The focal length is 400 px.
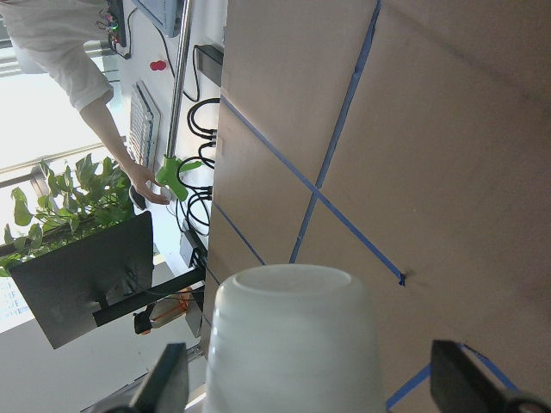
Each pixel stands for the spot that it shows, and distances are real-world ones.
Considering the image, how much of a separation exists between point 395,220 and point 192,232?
81.7 cm

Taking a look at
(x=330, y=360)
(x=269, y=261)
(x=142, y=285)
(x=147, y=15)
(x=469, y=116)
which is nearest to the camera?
(x=330, y=360)

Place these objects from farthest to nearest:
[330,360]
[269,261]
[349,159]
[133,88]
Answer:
[133,88] > [269,261] > [349,159] > [330,360]

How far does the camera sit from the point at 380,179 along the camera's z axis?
42.8 cm

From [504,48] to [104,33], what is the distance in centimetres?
117.1

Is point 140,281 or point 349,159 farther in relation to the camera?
point 140,281

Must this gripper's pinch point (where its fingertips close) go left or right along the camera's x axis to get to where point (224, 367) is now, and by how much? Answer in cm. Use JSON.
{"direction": "left", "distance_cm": 3.0}

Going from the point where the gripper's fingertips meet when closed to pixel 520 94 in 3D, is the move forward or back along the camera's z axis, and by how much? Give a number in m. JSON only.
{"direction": "forward", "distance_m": 0.131}

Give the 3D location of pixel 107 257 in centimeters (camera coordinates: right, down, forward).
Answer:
(-41.6, 12.5, 97.9)

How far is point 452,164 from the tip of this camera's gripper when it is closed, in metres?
0.26

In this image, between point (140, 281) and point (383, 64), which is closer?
point (383, 64)

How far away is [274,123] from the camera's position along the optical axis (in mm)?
548

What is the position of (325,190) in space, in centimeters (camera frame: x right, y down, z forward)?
(6.2, -2.0, 50.8)

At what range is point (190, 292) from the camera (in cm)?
121.4

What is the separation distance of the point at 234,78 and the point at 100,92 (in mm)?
707

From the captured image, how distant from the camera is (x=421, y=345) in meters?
0.47

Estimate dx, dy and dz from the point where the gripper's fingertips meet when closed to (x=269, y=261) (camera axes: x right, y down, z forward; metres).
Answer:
(-0.026, 0.040, 0.542)

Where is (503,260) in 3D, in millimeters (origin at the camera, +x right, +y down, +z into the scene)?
(196, 47, 348)

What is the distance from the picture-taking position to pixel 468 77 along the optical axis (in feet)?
1.04

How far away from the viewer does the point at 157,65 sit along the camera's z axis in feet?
3.06

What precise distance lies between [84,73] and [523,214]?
3.787ft

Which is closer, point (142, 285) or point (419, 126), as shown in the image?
point (419, 126)

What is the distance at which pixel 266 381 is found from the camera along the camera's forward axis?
14.4 cm

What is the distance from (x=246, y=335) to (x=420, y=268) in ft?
1.14

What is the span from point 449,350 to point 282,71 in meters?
0.42

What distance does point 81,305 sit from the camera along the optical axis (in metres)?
1.05

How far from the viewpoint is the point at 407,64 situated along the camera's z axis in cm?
35.5
